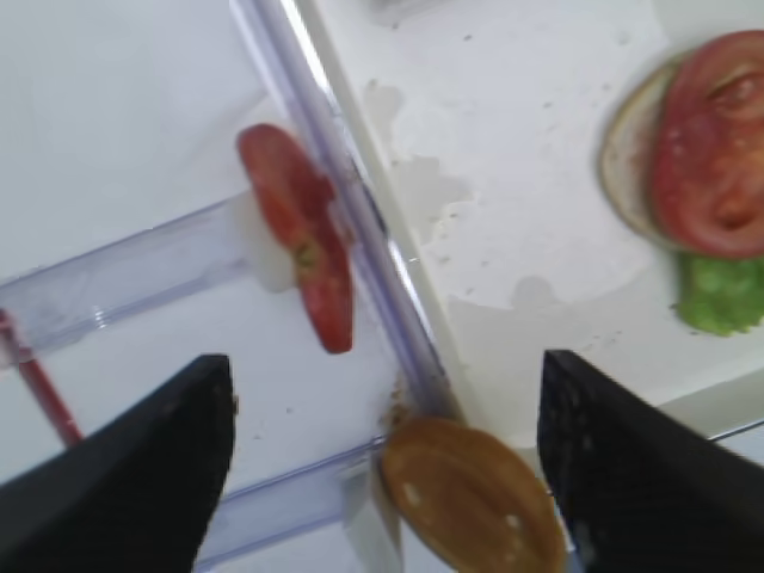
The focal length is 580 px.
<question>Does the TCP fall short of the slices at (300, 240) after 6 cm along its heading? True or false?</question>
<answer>True</answer>
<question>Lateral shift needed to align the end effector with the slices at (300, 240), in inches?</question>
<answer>1.2 in left</answer>
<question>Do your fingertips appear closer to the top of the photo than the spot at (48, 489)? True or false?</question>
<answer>True</answer>
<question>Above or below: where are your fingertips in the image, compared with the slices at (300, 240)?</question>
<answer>Below</answer>
